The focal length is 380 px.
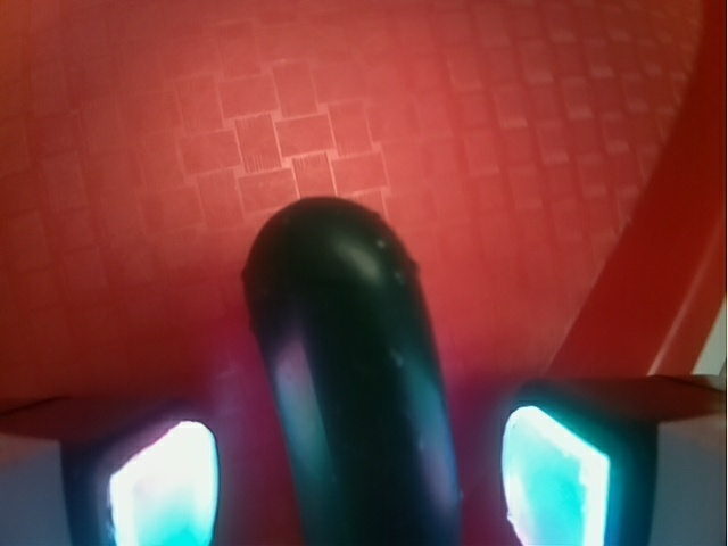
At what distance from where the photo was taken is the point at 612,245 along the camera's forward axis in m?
0.09

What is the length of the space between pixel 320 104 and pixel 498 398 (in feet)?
0.27

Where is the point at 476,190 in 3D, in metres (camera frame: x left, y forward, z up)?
(-0.031, 0.088, 0.021)

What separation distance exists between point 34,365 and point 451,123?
107mm

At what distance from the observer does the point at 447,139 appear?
86 millimetres

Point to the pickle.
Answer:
[347,377]

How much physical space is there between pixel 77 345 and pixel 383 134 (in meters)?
0.08

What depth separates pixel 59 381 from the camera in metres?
0.07

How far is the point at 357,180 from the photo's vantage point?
0.274ft

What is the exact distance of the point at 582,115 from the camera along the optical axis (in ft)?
0.30

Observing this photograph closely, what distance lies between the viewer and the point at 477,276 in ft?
0.29

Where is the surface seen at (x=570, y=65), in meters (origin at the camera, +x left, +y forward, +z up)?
(-0.057, 0.090, 0.054)

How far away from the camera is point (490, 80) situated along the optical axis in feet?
0.29

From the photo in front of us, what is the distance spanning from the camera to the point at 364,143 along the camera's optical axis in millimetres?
84

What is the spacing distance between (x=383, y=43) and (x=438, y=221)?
42 millimetres
